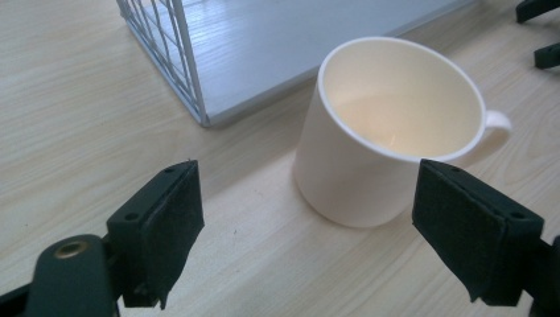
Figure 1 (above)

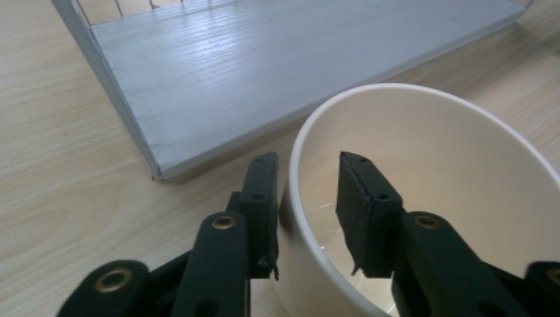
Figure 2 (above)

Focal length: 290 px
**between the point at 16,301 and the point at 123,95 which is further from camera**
point at 123,95

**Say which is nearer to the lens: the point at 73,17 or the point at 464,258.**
point at 464,258

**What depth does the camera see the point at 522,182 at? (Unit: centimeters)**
8.2

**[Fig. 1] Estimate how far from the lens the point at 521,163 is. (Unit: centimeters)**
23.8

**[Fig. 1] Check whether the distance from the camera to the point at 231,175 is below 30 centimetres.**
Yes.

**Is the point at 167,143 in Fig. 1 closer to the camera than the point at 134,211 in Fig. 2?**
No.

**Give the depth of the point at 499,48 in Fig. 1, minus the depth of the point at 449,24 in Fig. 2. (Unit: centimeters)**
5.0

